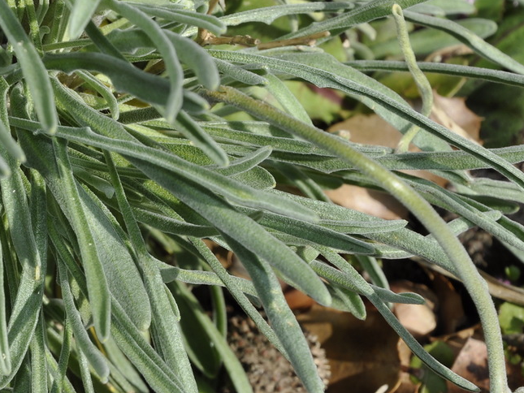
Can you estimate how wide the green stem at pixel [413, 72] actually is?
3 mm.
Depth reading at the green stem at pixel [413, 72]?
303 mm.
